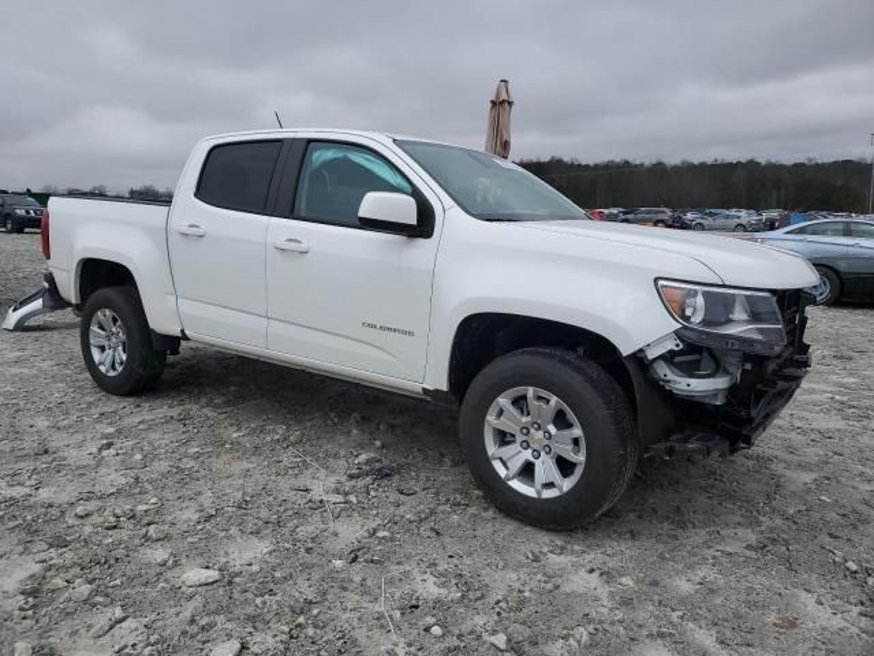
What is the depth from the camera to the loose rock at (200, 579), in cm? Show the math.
Opposite edges: (180, 580), (221, 573)
Physical size parallel to the image plane ≈ 16.2 cm
Apparent size = √((221 - 180)² + (580 - 573)²) = 42 px
Focal length ≈ 710 px
Distance from the camera = focal length × physical size / apparent size = 710 × 16.2 / 42 = 273.9 cm
